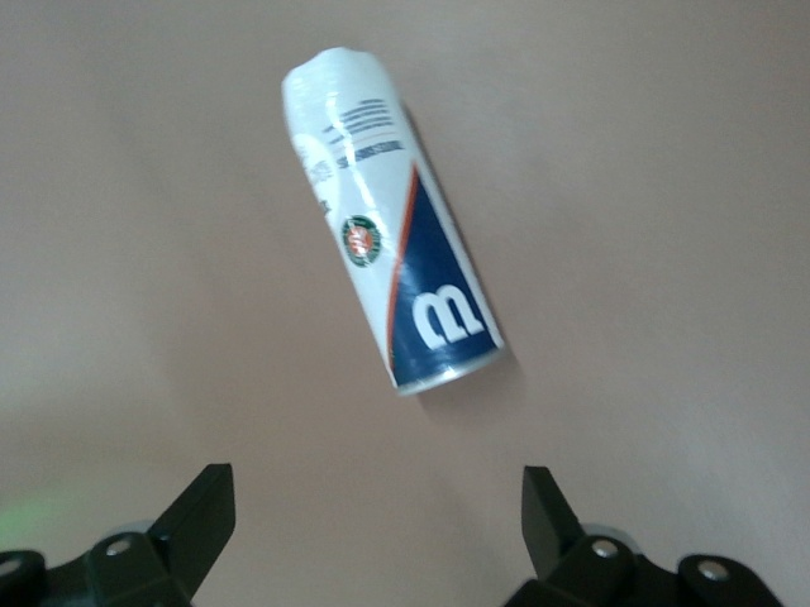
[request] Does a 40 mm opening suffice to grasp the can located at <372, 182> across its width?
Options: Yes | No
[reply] No
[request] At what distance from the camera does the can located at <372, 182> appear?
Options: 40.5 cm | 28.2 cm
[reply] 28.2 cm
